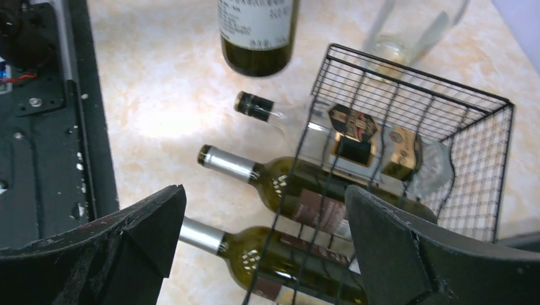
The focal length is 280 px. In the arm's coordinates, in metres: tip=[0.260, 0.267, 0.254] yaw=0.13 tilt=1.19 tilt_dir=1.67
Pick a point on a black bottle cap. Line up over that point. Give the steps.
Black bottle cap: pixel (253, 106)
Going straight down, the gripper lands at: (254, 223)
Gap right in the picture ≈ -0.006 m
Gap up in the picture ≈ 0.143 m
Picture right, in the arm's axes = (cos(yaw), sin(yaw)) = (cos(0.13), sin(0.13)) = (0.992, 0.130)
Picture up, in the arm's axes = (-sin(yaw), cos(yaw)) = (-0.130, 0.992)
Move = gap right × picture right + gap up × picture up = -0.006 × (0.992, 0.130) + 0.143 × (-0.130, 0.992) = (-0.025, 0.141) m
New position = tip + move = (0.260, 0.267) + (-0.025, 0.141) = (0.235, 0.408) m
Length of the move = √((-0.025)² + 0.141²) = 0.143 m
Lined up already (within 0.02 m)? 0.143 ≥ 0.02, so no
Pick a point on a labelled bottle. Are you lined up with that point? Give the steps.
Labelled bottle: pixel (265, 176)
Going straight down, the gripper lands at: (254, 223)
Gap right in the picture ≈ 0.011 m
Gap up in the picture ≈ 0.051 m
Picture right, in the arm's axes = (cos(yaw), sin(yaw)) = (cos(0.13), sin(0.13)) = (0.992, 0.130)
Picture up, in the arm's axes = (-sin(yaw), cos(yaw)) = (-0.130, 0.992)
Move = gap right × picture right + gap up × picture up = 0.011 × (0.992, 0.130) + 0.051 × (-0.130, 0.992) = (0.004, 0.052) m
New position = tip + move = (0.260, 0.267) + (0.004, 0.052) = (0.264, 0.319) m
Length of the move = √(0.004² + 0.052²) = 0.052 m
Lined up (within 0.02 m)? 0.052 ≥ 0.02, so no
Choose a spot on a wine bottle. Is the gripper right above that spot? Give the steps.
Wine bottle: pixel (257, 21)
Going straight down, the gripper lands at: (254, 223)
Gap right in the picture ≈ -0.004 m
Gap up in the picture ≈ 0.144 m
Picture right, in the arm's axes = (cos(yaw), sin(yaw)) = (cos(0.13), sin(0.13)) = (0.992, 0.130)
Picture up, in the arm's axes = (-sin(yaw), cos(yaw)) = (-0.130, 0.992)
Move = gap right × picture right + gap up × picture up = -0.004 × (0.992, 0.130) + 0.144 × (-0.130, 0.992) = (-0.023, 0.142) m
New position = tip + move = (0.260, 0.267) + (-0.023, 0.142) = (0.237, 0.409) m
Length of the move = √((-0.023)² + 0.142²) = 0.144 m
Lined up (within 0.02 m)? 0.144 ≥ 0.02, so no
